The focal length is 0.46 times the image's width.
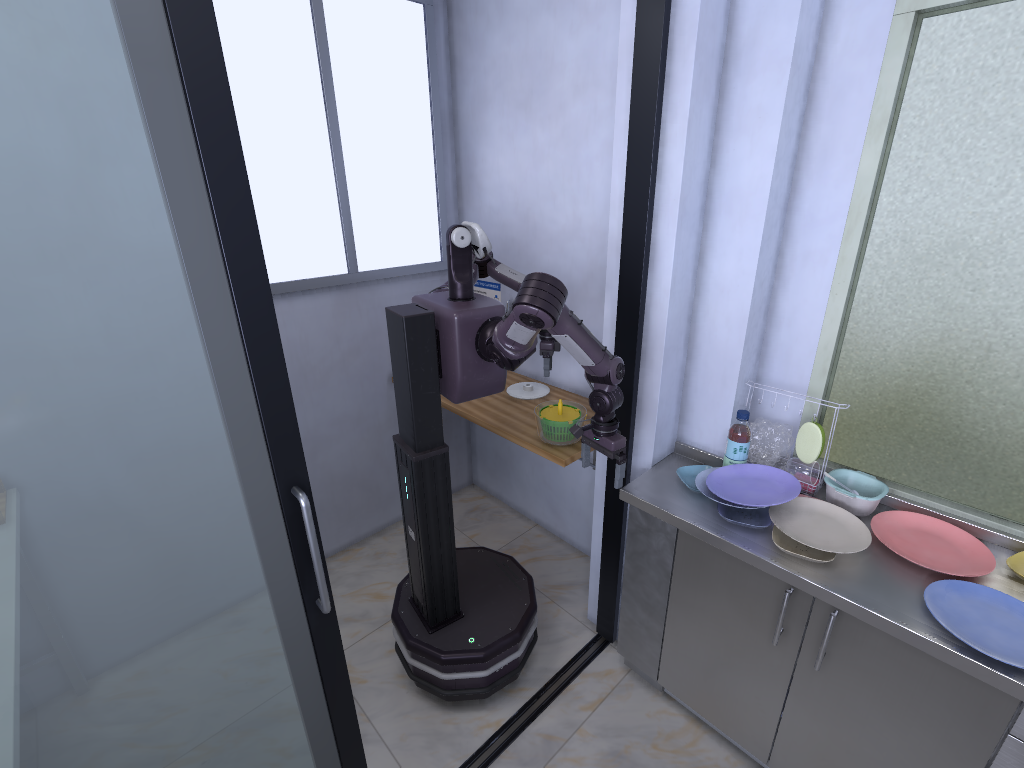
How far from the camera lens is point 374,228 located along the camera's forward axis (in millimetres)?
2037

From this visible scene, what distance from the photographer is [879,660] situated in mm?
1059

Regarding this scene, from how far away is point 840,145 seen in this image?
118.9 cm

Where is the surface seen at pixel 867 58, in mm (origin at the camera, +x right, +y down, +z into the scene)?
(814, -746, 1111)

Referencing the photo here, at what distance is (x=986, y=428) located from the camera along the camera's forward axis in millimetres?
1160

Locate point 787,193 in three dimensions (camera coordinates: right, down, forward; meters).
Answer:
(0.728, -0.503, 1.282)

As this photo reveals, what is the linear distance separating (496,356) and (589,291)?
78.5cm

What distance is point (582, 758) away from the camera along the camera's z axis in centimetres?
147.6

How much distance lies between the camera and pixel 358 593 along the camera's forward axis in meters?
2.098

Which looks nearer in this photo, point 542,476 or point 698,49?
point 698,49

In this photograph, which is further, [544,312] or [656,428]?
[656,428]

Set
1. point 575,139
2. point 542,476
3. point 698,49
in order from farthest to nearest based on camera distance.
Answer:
1. point 542,476
2. point 575,139
3. point 698,49

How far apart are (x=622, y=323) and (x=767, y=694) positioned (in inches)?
42.26

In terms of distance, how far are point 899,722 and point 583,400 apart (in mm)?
1277

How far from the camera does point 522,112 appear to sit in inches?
73.63

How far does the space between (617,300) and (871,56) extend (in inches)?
30.71

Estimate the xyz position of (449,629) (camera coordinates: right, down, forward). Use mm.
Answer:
(-207, 814, 1608)

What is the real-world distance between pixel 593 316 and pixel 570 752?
1.457 metres

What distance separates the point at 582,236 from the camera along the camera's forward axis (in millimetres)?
1822

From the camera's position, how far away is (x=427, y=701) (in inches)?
64.93

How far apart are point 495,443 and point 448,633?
3.696ft

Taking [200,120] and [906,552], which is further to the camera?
[906,552]

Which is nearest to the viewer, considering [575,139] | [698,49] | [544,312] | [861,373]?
[544,312]
